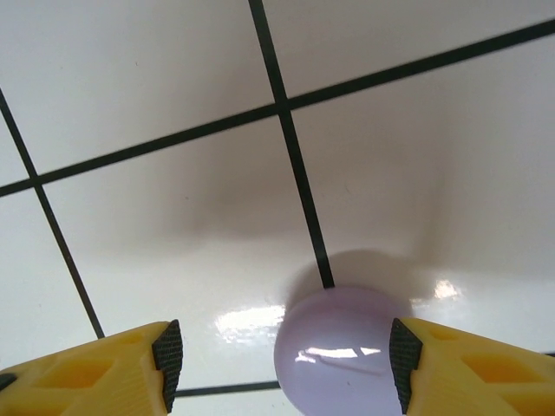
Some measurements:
What is the distance between the camera and the purple charging case at x=342, y=351, in centimetres? A rough figure will do. Approx. 11cm.
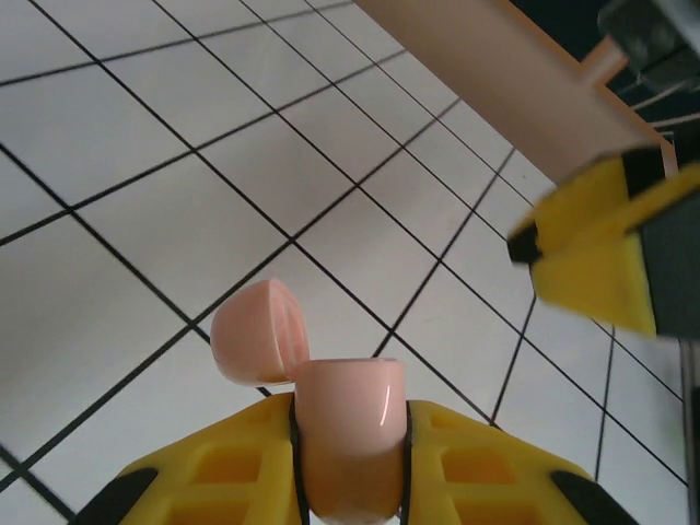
What is the distance between the camera and the point at x=203, y=351, in centimetres? A rough figure will do. Approx. 25cm.
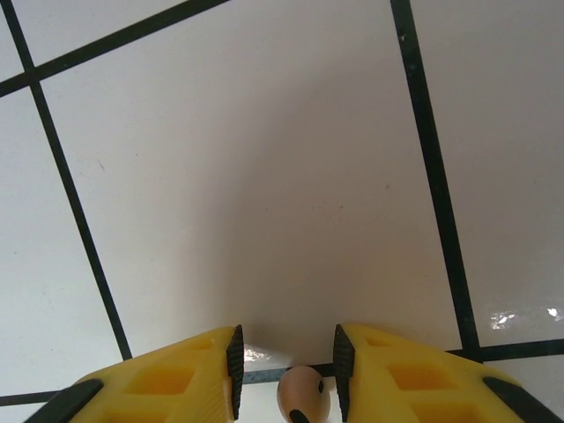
What is the distance between the camera and the point at x=36, y=170, in centimetres? A rough figure will do. Approx. 11cm.
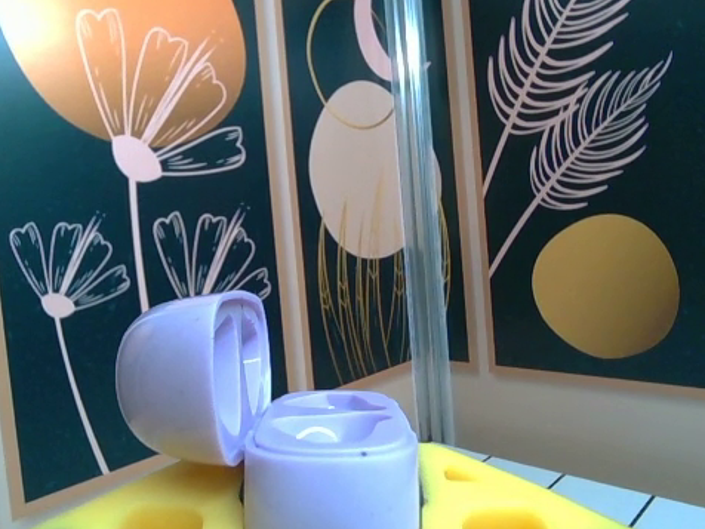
What is the distance between the camera and the point at x=194, y=519, in centimetres? A rough figure will do. Approx. 7cm.
